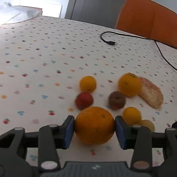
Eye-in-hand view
1. What distance is there between the brown fruit at [117, 100] and the peeled pomelo wedge at [151, 92]?
[A] 1.8 in
[B] 3.2 in
B
2. Do you know how wide the brown fruit at [117, 100] is?
[A] 0.3 in
[B] 0.5 in
[C] 1.0 in
[D] 0.1 in
C
3. what is distance of the brown fruit at [117, 100] to the camera
[A] 8.4 in
[B] 5.8 in
A
4. Estimate the camera's range to the peeled pomelo wedge at [151, 92].
[A] 2.4 in
[B] 10.2 in
[C] 1.2 in
[D] 4.9 in
B
